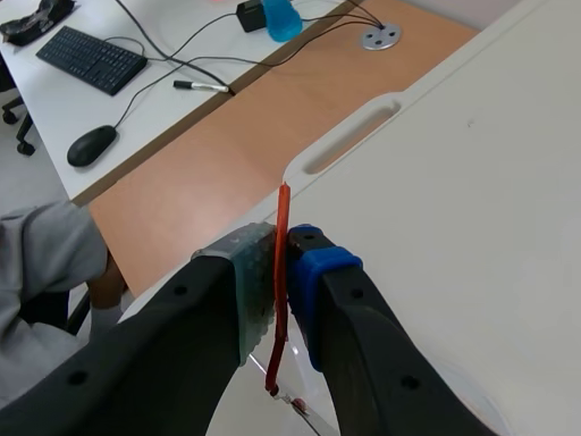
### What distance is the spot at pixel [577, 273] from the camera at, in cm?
Somewhere near 25.4 cm.

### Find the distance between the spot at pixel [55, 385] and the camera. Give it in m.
The spot at pixel [55, 385] sits about 0.064 m away.

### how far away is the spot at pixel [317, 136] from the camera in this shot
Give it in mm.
Depth: 717 mm.

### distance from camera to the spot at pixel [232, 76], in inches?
34.5 in.

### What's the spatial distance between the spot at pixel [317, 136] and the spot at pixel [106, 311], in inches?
~37.9 in

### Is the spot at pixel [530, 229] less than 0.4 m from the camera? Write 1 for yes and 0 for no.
1

